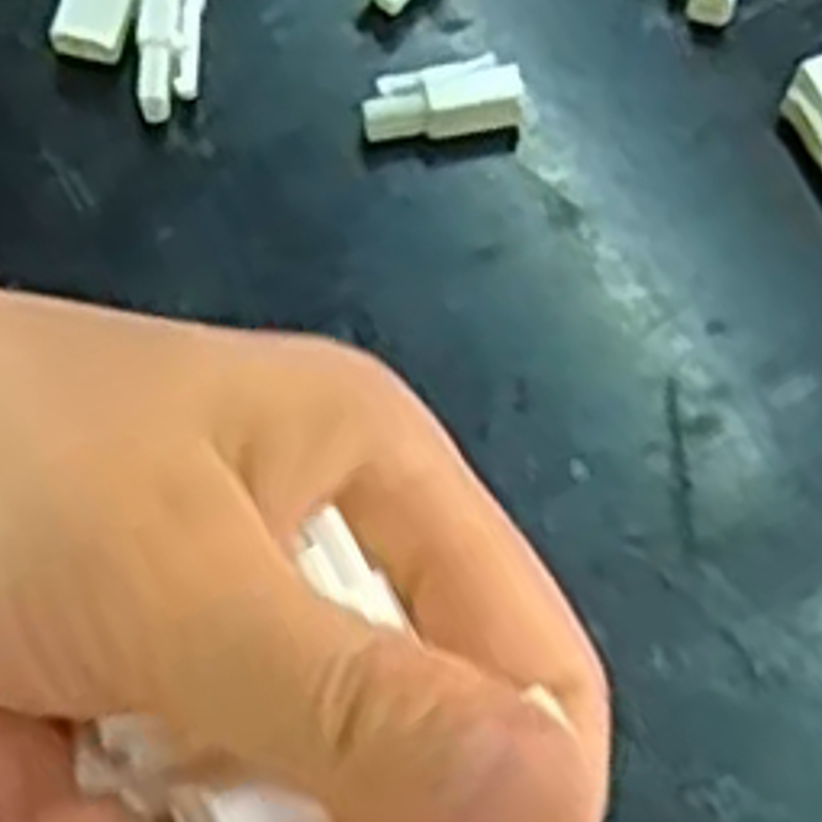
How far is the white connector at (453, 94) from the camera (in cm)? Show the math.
Opposite edges: (359, 112), (526, 93)
Physical size ≈ 2.6 cm
Size in the image = √((526 - 359)² + (112 - 93)²) = 168 px
Focal length ≈ 1870 px
Distance from the camera = focal length · physical size / size in the image = 1870 · 2.6 / 168 = 28.9 cm
